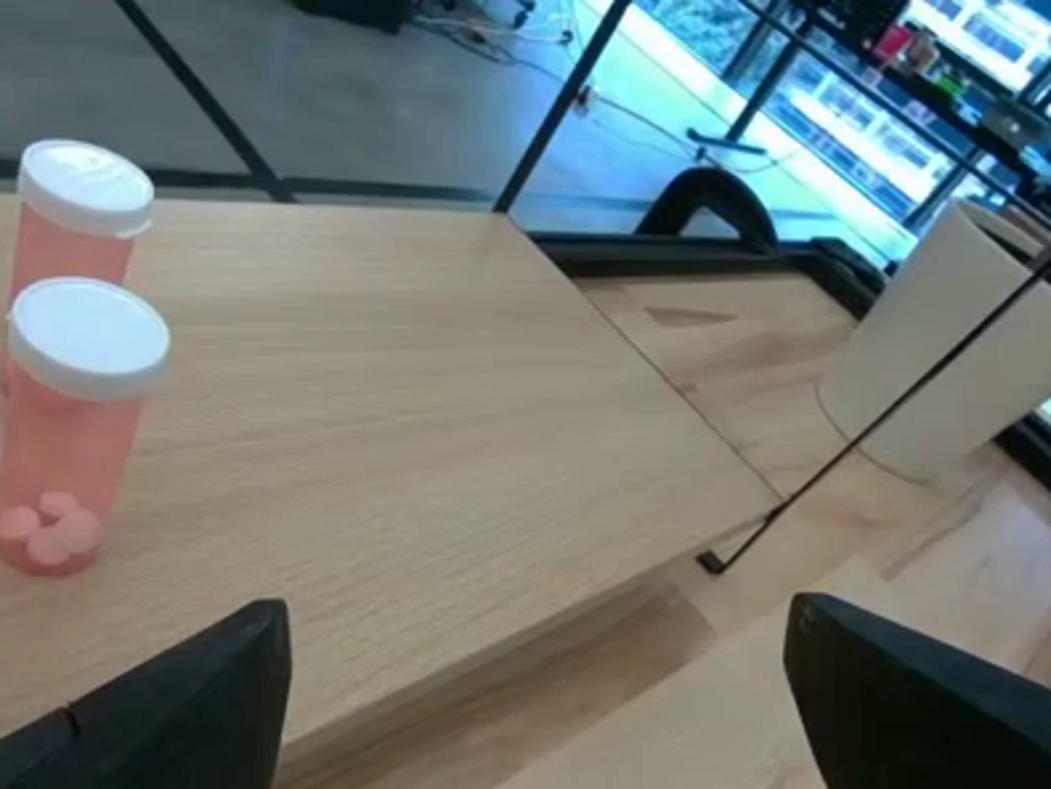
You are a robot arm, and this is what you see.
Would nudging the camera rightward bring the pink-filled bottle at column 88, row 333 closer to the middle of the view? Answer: no
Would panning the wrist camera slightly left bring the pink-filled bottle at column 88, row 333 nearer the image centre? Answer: yes
